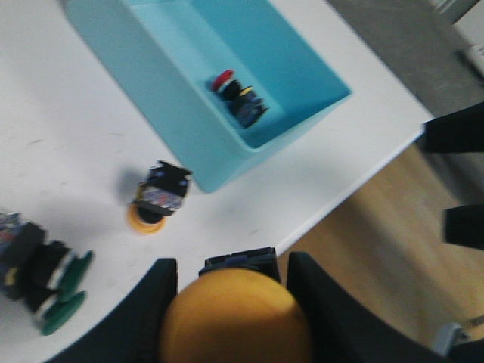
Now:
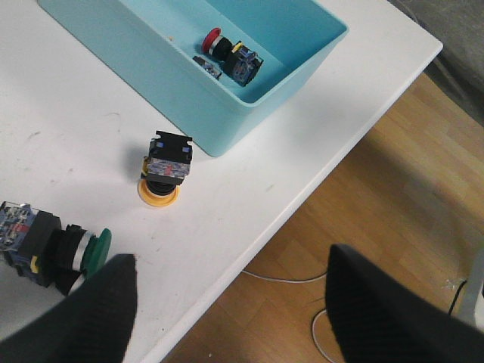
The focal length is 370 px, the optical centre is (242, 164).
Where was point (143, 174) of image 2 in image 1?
[134, 199]
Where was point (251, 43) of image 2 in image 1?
[260, 89]
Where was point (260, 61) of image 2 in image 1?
[265, 108]
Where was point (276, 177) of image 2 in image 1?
[262, 223]
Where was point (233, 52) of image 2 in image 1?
[241, 95]
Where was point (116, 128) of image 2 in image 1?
[116, 148]
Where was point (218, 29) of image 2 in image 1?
[231, 71]
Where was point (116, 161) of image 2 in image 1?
[110, 181]
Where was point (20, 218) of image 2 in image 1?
[7, 227]
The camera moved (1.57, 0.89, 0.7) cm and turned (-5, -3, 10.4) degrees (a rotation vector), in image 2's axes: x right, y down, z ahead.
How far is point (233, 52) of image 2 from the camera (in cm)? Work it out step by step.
Match in image 1: (241, 95)
Lens distortion: small
Without the rotation = (241, 95) rotated by (5, 3, -10.4) degrees = (245, 61)
Parallax in x = 245 - 233 = 12 px
Pixels from centre = 245 - 242 = 3 px
Depth = (focal length * move right - pixels from centre * move ahead) / parallax = (370 * 1.57 - 3 * 0.7) / 12 = (580.9 - 2.1) / 12 = 578.8 / 12 = 48.2 cm
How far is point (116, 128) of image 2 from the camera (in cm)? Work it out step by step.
Match in image 1: (116, 148)
Lens distortion: small
Without the rotation = (116, 148) rotated by (5, 3, -10.4) degrees = (133, 137)
Parallax in x = 133 - 116 = 17 px
Pixels from centre = 133 - 242 = -109 px
Depth = (focal length * move right - pixels from centre * move ahead) / parallax = (370 * 1.57 - (-109) * 0.7) / 17 = (580.9 - (-76.3)) / 17 = 657.2 / 17 = 38.7 cm
